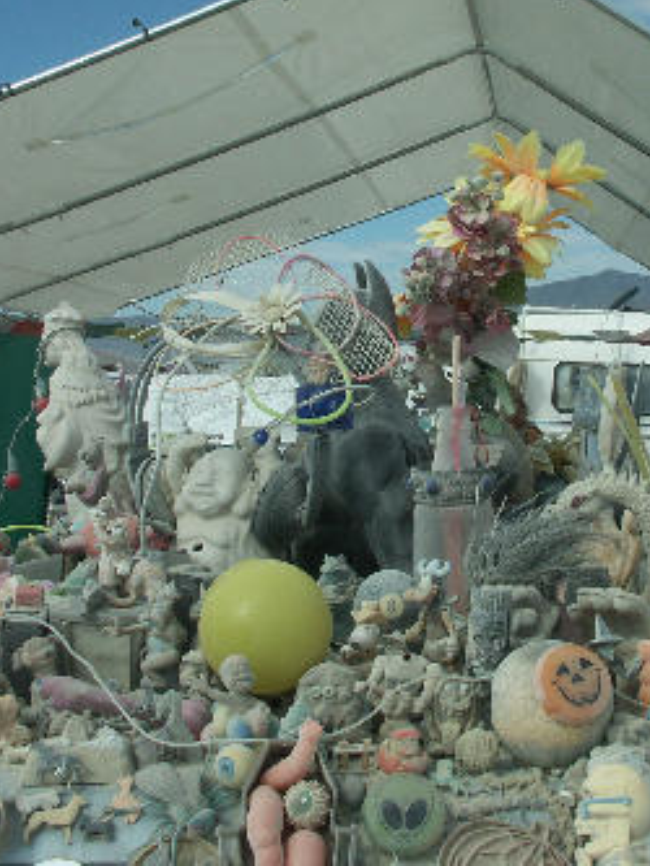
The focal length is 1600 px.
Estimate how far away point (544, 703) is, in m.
1.212
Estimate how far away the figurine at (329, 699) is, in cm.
125.0
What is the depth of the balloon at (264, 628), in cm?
136.0
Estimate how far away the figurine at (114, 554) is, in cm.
148.0
